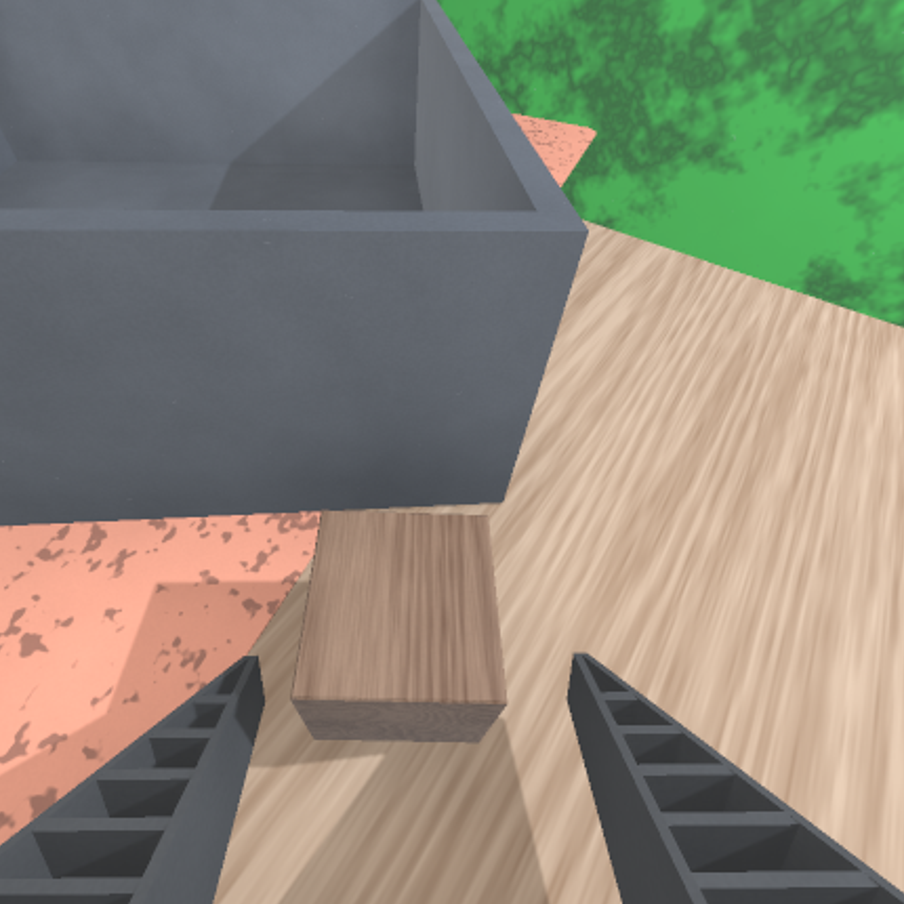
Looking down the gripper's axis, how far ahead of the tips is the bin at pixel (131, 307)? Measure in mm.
16 mm.
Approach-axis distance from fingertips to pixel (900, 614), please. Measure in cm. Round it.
3 cm from the fingertips.
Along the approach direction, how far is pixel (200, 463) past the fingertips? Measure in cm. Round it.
Estimated 4 cm.
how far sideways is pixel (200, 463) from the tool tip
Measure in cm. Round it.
6 cm left, more or less.
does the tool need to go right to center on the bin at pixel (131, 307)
No.
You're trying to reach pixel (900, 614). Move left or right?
The answer is right.
